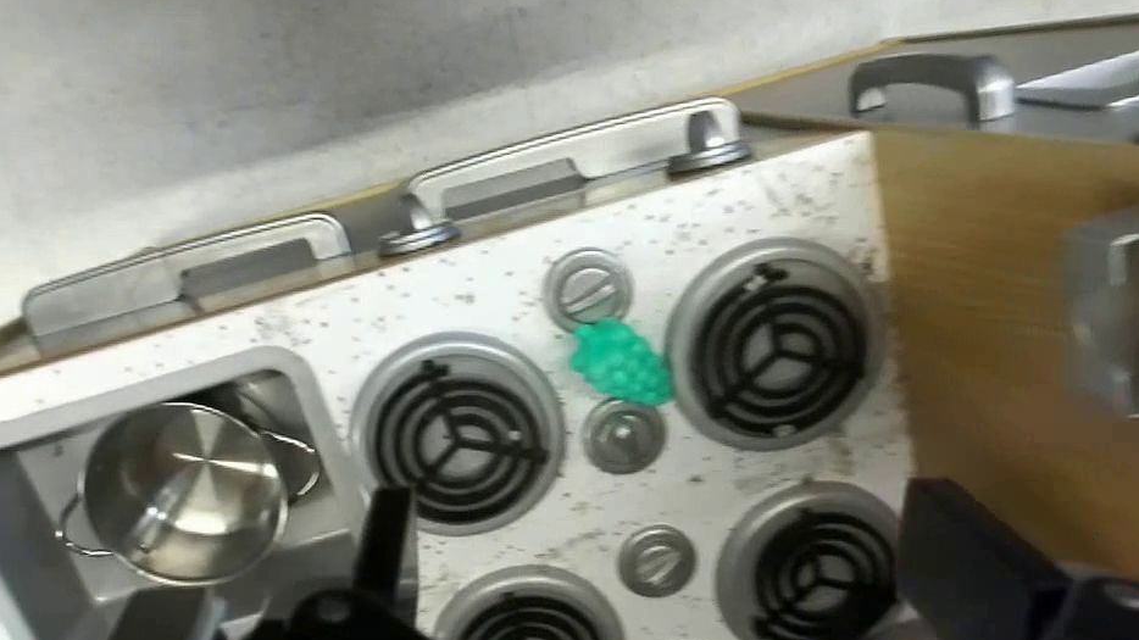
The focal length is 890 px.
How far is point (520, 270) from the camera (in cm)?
52.9
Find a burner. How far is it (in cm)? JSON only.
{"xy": [782, 355], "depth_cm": 52.9}
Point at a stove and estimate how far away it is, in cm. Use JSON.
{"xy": [582, 511], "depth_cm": 57.7}
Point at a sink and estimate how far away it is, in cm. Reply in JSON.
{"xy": [5, 547], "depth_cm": 56.7}
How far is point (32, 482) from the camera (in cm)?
60.3
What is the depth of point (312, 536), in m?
0.605
